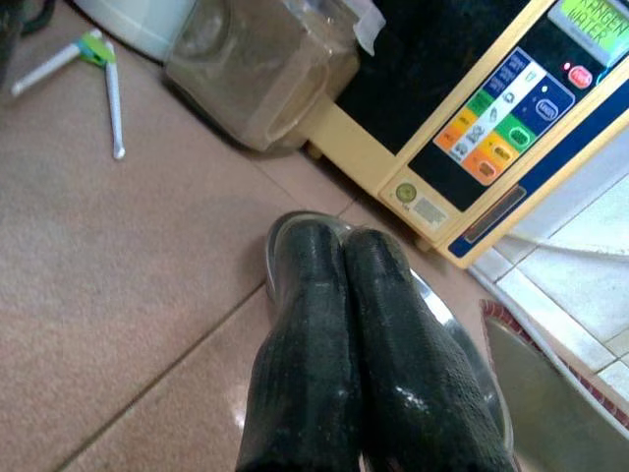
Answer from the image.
Question: Give me the difference in range between the point at x=464, y=295 and the point at x=562, y=29, the first being farther. Use centimetres.
Answer: Roughly 10.9 centimetres

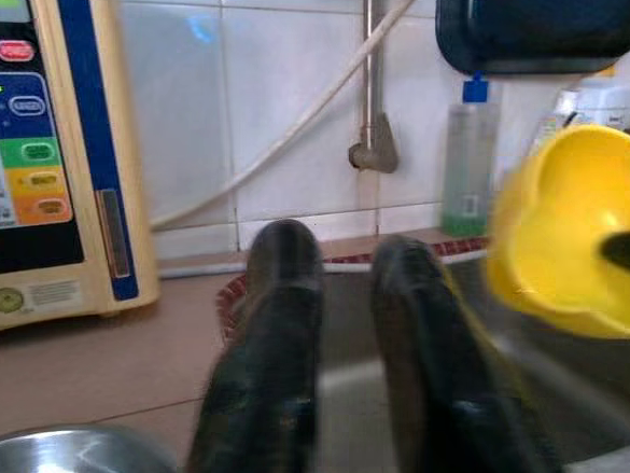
Question: Give me the difference in range between the point at x=287, y=193 and the point at x=21, y=9, the first being farther. Use centimetres.
Answer: Roughly 26.2 centimetres

